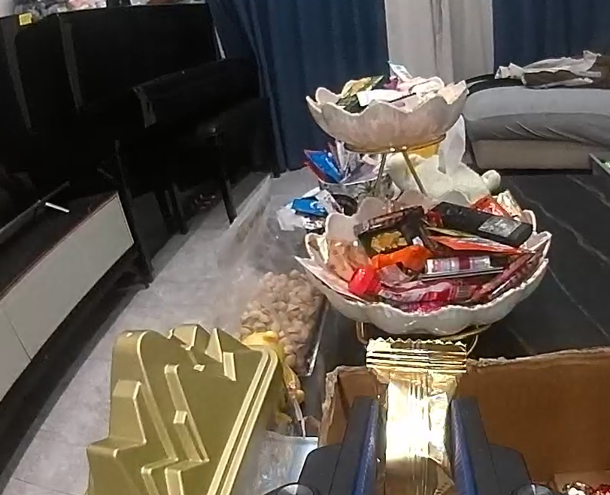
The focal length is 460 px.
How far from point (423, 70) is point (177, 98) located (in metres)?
1.311

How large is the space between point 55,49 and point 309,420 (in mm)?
1615

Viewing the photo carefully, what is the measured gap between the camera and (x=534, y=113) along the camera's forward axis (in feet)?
5.217

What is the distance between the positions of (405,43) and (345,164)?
67.56 inches

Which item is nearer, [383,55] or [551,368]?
[551,368]

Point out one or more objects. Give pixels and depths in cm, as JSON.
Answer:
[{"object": "gold foil packet", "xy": [414, 421], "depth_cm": 11.5}]

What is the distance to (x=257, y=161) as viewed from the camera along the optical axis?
8.590ft

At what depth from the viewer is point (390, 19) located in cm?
223.9

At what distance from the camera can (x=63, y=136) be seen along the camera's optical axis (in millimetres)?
1561

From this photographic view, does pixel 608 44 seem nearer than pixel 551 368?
No

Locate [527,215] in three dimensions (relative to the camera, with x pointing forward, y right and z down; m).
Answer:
(0.519, 0.270, -0.043)

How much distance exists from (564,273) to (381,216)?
28.0cm

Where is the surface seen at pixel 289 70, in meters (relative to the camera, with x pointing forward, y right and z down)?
(2.457, -0.120, -0.984)

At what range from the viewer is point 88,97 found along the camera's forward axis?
5.246 ft

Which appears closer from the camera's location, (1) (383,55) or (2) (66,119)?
(2) (66,119)

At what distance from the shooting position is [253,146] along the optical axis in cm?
246.4

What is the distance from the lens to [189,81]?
5.967 feet

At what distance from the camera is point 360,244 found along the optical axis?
58.2cm
